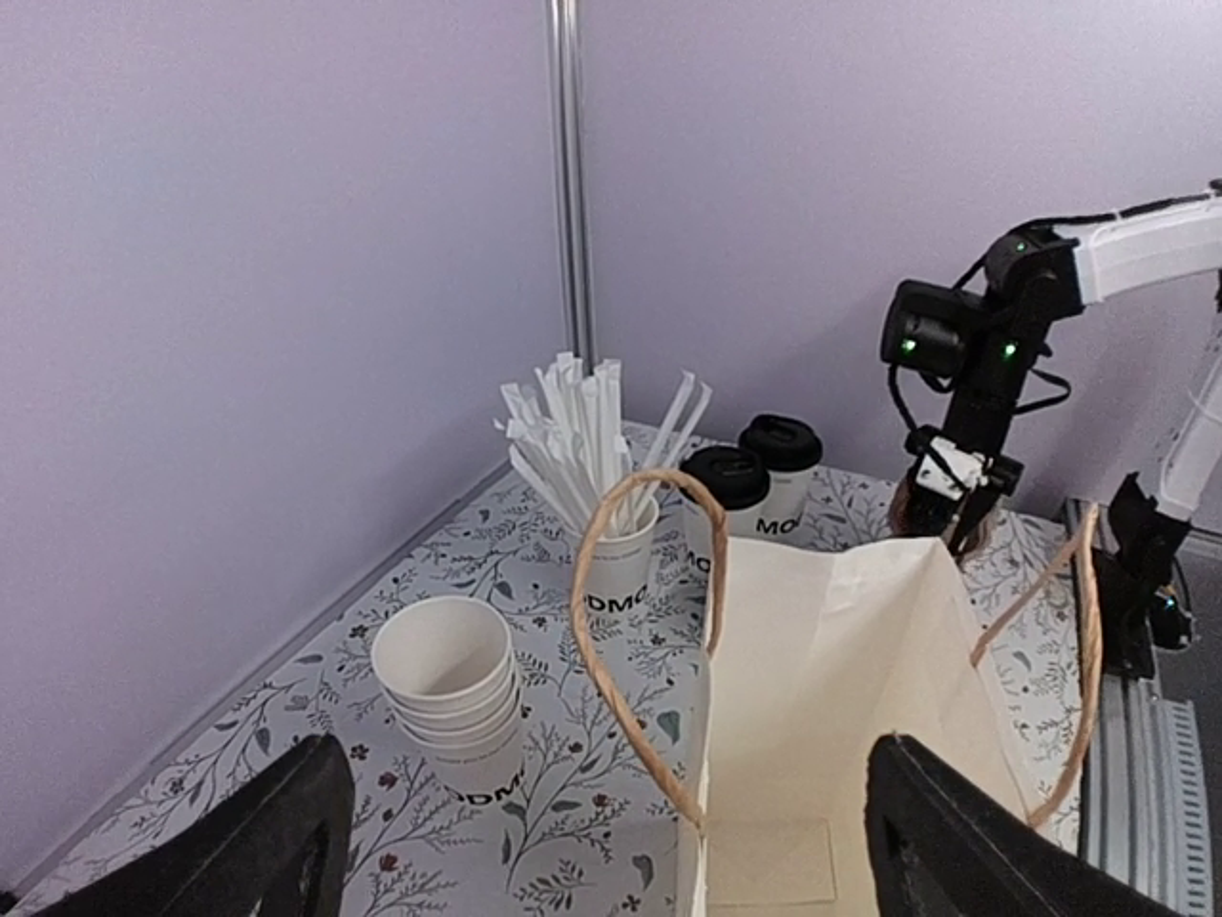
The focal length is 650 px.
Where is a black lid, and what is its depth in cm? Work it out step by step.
Position in the image: (787, 444)
Opposite edges: (739, 443), (821, 443)
Apparent size = 821 − 739 = 82 px
Actual size ≈ 8.6 cm
Depth = focal length × actual size ÷ apparent size = 650 × 8.6 ÷ 82 = 68.2 cm
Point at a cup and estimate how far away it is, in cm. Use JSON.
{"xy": [443, 654], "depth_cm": 42.0}
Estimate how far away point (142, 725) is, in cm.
44.1
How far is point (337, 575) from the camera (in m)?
0.642
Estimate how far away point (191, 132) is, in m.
0.396
